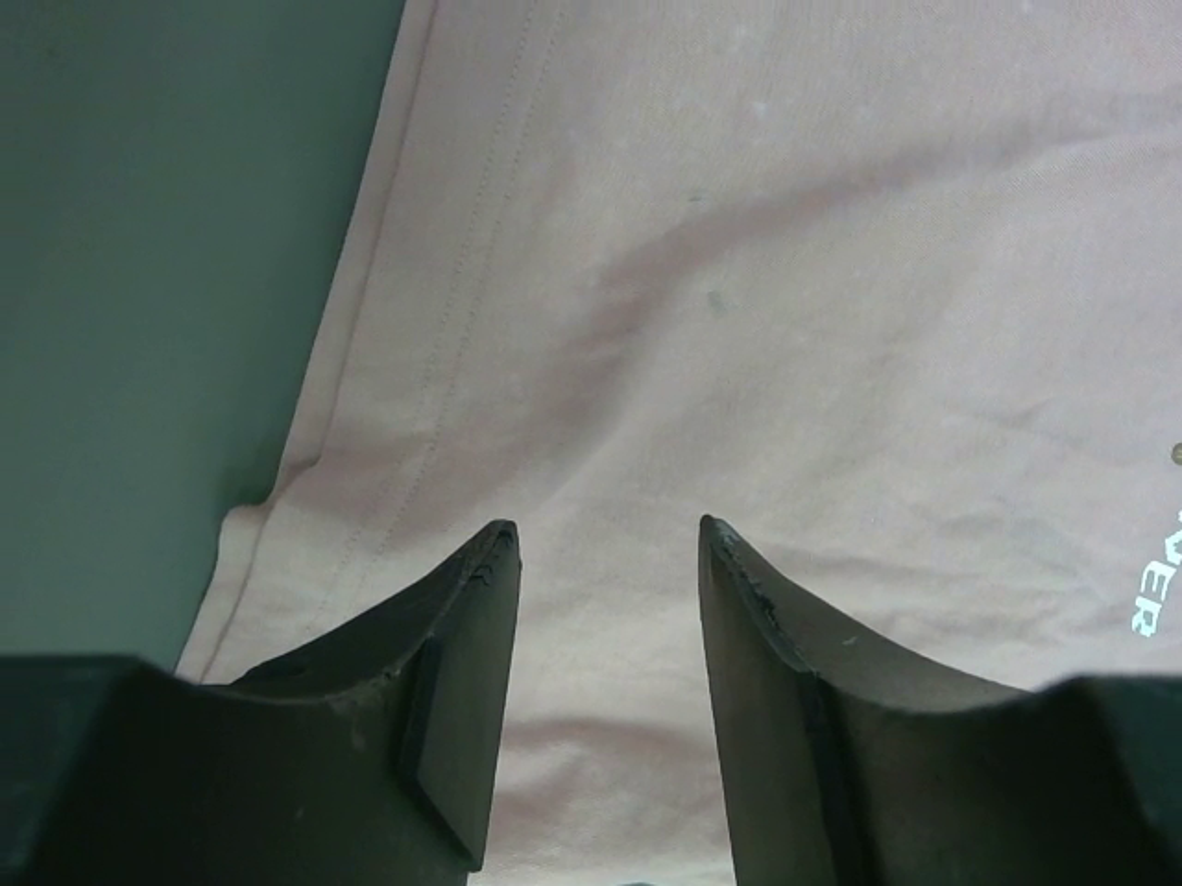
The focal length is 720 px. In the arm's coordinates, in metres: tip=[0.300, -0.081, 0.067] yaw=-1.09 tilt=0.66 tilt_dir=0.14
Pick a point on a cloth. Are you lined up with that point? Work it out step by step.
Cloth: pixel (815, 272)
Spot straight below the gripper: (560, 467)
Error right in the image ≈ 0.072 m
Error up in the image ≈ 0.051 m
Image right, in the arm's axes = (cos(yaw), sin(yaw)) = (cos(-1.09), sin(-1.09)) = (0.462, -0.887)
Image up, in the arm's axes = (-sin(yaw), cos(yaw)) = (0.887, 0.462)
Move = error right × image right + error up × image up = 0.072 × (0.462, -0.887) + 0.051 × (0.887, 0.462) = (0.079, -0.040) m
Goal = tip + move = (0.300, -0.081) + (0.079, -0.040) = (0.379, -0.121) m
Length of the move = √(0.079² + (-0.040)²) = 0.089 m
Lined up (within 0.02 m)? 0.089 ≥ 0.02, so no
